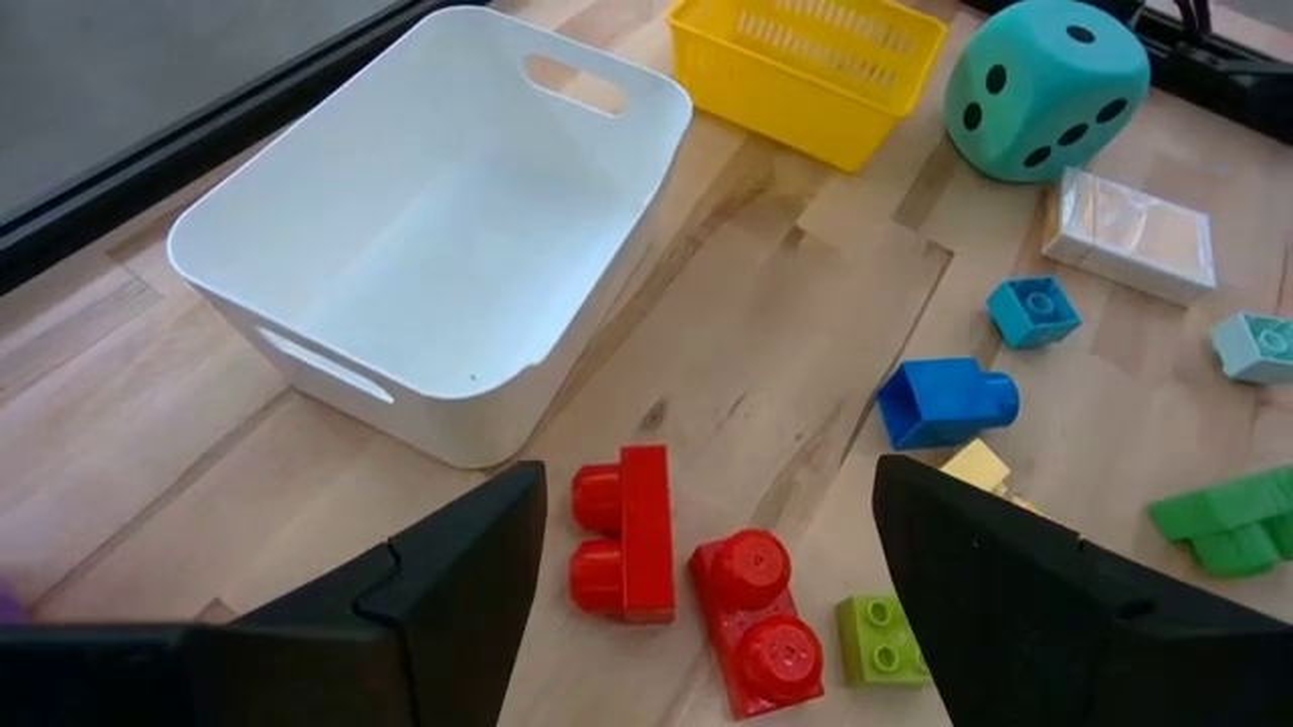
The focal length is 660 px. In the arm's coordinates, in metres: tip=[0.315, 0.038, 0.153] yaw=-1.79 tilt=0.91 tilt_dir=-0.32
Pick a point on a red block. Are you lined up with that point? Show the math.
Red block: at (621, 564)
Going straight down, the gripper lands at: (626, 648)
Offset right in the picture: about -0.004 m
Offset up in the picture: about 0.025 m
Picture right, in the arm's axes = (cos(yaw), sin(yaw)) = (cos(-1.79), sin(-1.79)) = (-0.217, -0.976)
Picture up, in the arm's axes = (-sin(yaw), cos(yaw)) = (0.976, -0.217)
Move = offset right * picture right + offset up * picture up = -0.004 * (-0.217, -0.976) + 0.025 * (0.976, -0.217) = (0.025, -0.002) m
Target = tip + move = (0.315, 0.038) + (0.025, -0.002) = (0.340, 0.036) m
Distance to move = sqrt(0.025^2 + (-0.002)^2) = 0.025 m
Lined up (within 0.02 m)? 0.025 >= 0.02, so no
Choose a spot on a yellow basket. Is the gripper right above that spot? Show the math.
Yellow basket: at (778, 77)
Going straight down, the gripper lands at: (626, 648)
Offset right in the picture: about 0.078 m
Offset up in the picture: about 0.298 m
Picture right, in the arm's axes = (cos(yaw), sin(yaw)) = (cos(-1.79), sin(-1.79)) = (-0.217, -0.976)
Picture up, in the arm's axes = (-sin(yaw), cos(yaw)) = (0.976, -0.217)
Move = offset right * picture right + offset up * picture up = 0.078 * (-0.217, -0.976) + 0.298 * (0.976, -0.217) = (0.274, -0.141) m
Target = tip + move = (0.315, 0.038) + (0.274, -0.141) = (0.589, -0.103) m
Distance to move = sqrt(0.274^2 + (-0.141)^2) = 0.308 m
Lined up (within 0.02 m)? 0.308 >= 0.02, so no
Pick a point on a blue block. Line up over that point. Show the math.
Blue block: at (944, 400)
Going straight down, the gripper lands at: (626, 648)
Offset right in the picture: about 0.138 m
Offset up in the picture: about 0.101 m
Picture right, in the arm's axes = (cos(yaw), sin(yaw)) = (cos(-1.79), sin(-1.79)) = (-0.217, -0.976)
Picture up, in the arm's axes = (-sin(yaw), cos(yaw)) = (0.976, -0.217)
Move = offset right * picture right + offset up * picture up = 0.138 * (-0.217, -0.976) + 0.101 * (0.976, -0.217) = (0.069, -0.157) m
Target = tip + move = (0.315, 0.038) + (0.069, -0.157) = (0.384, -0.119) m
Distance to move = sqrt(0.069^2 + (-0.157)^2) = 0.171 m
Lined up to begin with (within 0.02 m)? 0.171 >= 0.02, so no
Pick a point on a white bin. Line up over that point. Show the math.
White bin: at (411, 249)
Going straight down, the gripper lands at: (626, 648)
Offset right in the picture: about -0.115 m
Offset up in the picture: about 0.189 m
Picture right, in the arm's axes = (cos(yaw), sin(yaw)) = (cos(-1.79), sin(-1.79)) = (-0.217, -0.976)
Picture up, in the arm's axes = (-sin(yaw), cos(yaw)) = (0.976, -0.217)
Move = offset right * picture right + offset up * picture up = -0.115 * (-0.217, -0.976) + 0.189 * (0.976, -0.217) = (0.209, 0.071) m
Target = tip + move = (0.315, 0.038) + (0.209, 0.071) = (0.524, 0.109) m
Distance to move = sqrt(0.209^2 + 0.071^2) = 0.221 m
Lined up to begin with (within 0.02 m)? 0.221 >= 0.02, so no
